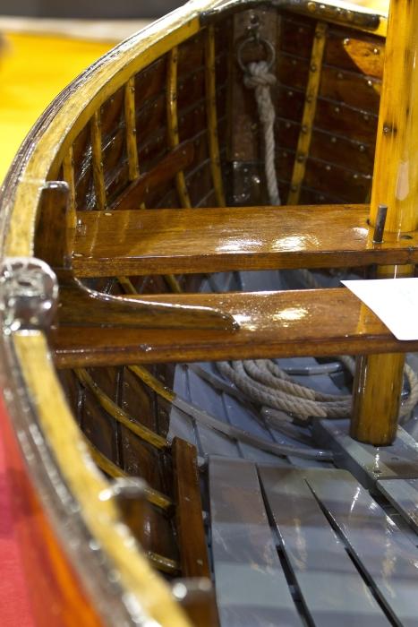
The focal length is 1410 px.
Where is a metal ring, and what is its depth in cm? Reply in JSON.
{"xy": [260, 41], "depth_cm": 292.8}
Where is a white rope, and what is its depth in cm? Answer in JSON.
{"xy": [267, 120], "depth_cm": 295.8}
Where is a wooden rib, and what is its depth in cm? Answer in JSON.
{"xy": [309, 113], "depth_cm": 295.1}
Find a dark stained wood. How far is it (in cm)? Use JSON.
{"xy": [132, 311], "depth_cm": 192.7}
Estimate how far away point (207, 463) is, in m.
2.294
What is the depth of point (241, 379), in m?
2.604
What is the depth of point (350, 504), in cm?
223.1
